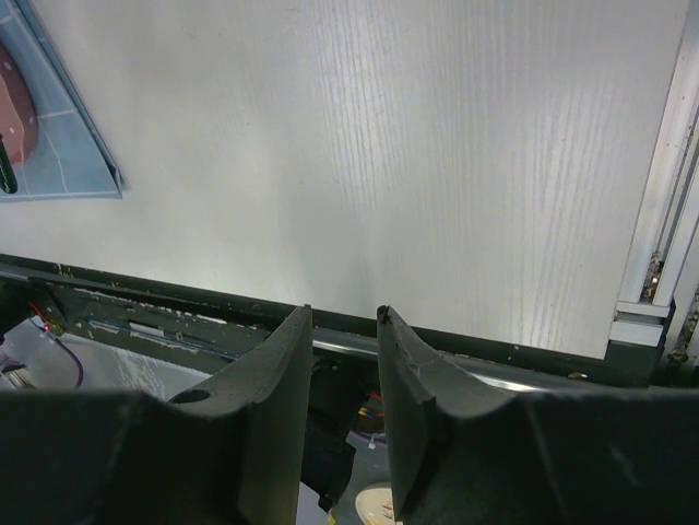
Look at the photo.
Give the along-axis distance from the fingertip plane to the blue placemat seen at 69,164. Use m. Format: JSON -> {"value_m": 0.284}
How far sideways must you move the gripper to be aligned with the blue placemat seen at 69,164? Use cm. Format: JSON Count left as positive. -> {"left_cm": 29.4}
